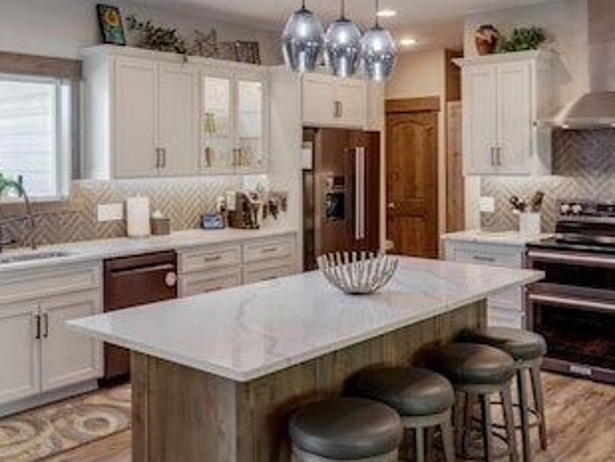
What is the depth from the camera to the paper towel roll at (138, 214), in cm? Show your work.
Opposite edges: (137, 196), (138, 237)
True size across the line of sight: about 31.1 cm
Size in pixels = sqrt((138 - 137)^2 + (237 - 196)^2) = 41 px
Focal length: about 740 px
Distance = focal length * true size / size in pixels = 740 * 31.1 / 41 = 561.3 cm
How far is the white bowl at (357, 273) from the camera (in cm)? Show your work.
Opposite edges: (317, 265), (398, 265)
True size across the line of sight: about 37.4 cm
Size in pixels = 398 - 317 = 81 px
Distance = focal length * true size / size in pixels = 740 * 37.4 / 81 = 341.7 cm
